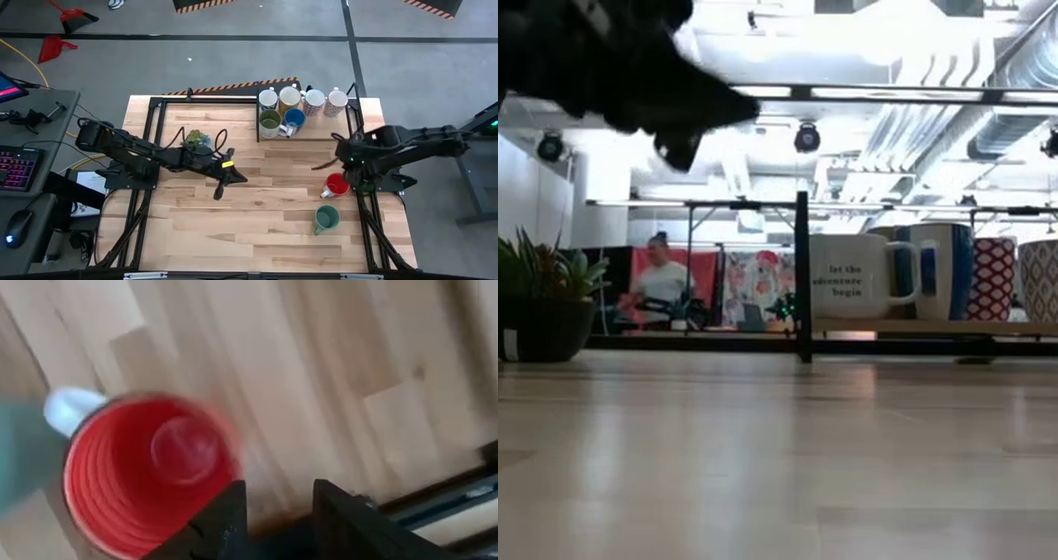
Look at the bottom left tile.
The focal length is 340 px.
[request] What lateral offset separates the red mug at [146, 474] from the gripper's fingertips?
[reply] left 85 mm
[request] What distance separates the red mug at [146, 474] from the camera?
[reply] roughly 239 mm
